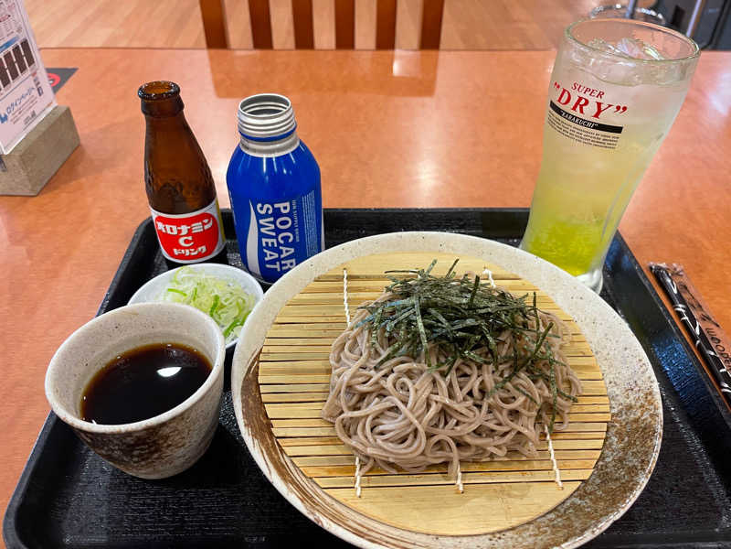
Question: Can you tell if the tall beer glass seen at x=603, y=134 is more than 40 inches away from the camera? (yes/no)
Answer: no

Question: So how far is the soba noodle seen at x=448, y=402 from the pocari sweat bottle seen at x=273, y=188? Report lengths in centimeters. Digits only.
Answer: 17

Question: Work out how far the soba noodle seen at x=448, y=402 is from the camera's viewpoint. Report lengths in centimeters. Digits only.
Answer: 40

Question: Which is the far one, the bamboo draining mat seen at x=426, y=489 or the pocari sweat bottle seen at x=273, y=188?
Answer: pocari sweat bottle

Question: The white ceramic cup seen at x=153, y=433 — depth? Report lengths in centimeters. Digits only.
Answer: 36

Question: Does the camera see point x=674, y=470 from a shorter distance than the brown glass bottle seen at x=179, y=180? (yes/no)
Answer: yes

